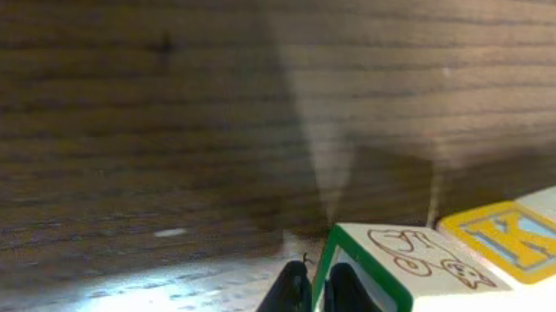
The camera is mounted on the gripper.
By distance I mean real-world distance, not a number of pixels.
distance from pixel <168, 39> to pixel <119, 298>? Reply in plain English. About 5.0 cm, straight-line.
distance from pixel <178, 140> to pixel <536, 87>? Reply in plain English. About 9.7 cm, straight-line.
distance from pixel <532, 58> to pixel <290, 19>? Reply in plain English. About 7.2 cm, straight-line.
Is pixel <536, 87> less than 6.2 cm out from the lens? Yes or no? no
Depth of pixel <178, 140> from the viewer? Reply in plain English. 8.8 cm.
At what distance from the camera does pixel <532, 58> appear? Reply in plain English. Approximately 11.8 cm.
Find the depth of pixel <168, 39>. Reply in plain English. Somewhere near 8.1 cm.
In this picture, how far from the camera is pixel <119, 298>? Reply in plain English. Pixel <119, 298> sits about 9.5 cm away.
